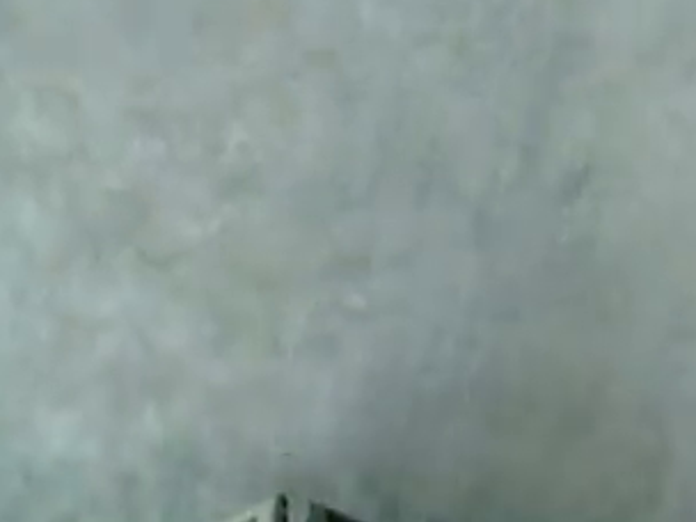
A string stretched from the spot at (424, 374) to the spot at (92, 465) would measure 5.8 centimetres.
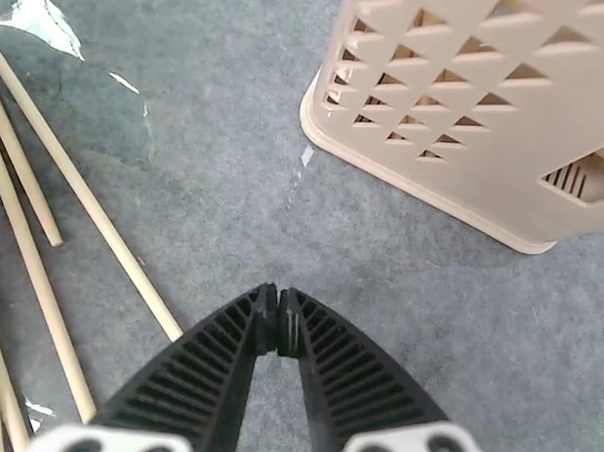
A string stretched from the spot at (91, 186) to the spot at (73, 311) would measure 5.4 centimetres.
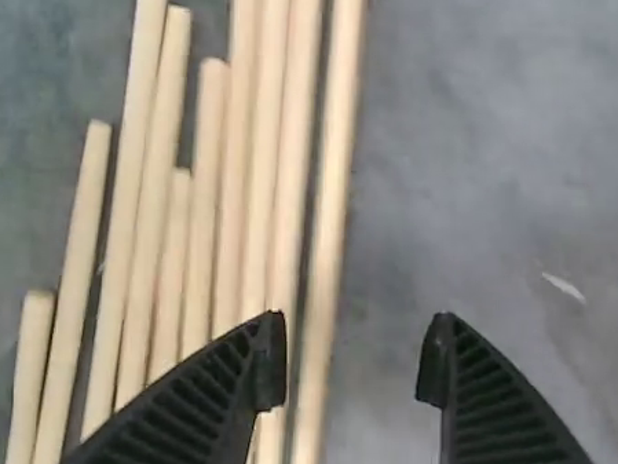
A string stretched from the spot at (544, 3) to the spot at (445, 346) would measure 7.4 centimetres.
